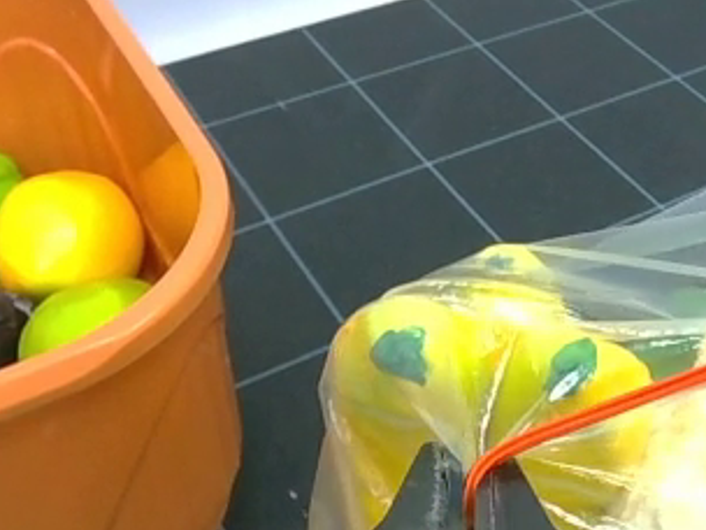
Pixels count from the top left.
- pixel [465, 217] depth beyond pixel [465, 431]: 408 millimeters.
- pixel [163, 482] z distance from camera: 335 millimeters.
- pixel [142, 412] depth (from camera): 303 millimeters.
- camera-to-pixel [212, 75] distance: 675 millimeters.
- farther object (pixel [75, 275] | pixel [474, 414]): Pixel [75, 275].
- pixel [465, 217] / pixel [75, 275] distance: 230 millimeters.
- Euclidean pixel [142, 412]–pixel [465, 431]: 181 millimeters.
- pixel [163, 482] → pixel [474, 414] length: 216 millimeters.
